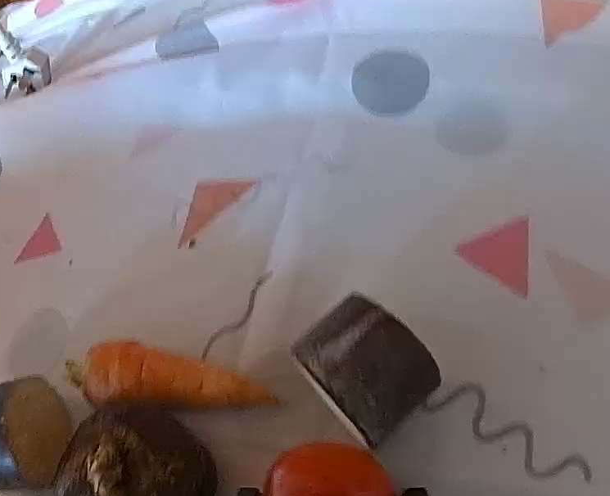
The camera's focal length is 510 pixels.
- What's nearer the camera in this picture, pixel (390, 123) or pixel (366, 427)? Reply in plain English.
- That would be pixel (366, 427).
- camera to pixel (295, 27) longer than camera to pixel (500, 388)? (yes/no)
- Yes
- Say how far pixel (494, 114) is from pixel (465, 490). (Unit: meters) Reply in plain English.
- Close to 0.133 meters.
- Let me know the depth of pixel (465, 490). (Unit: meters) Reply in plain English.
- I'd estimate 0.111 meters.
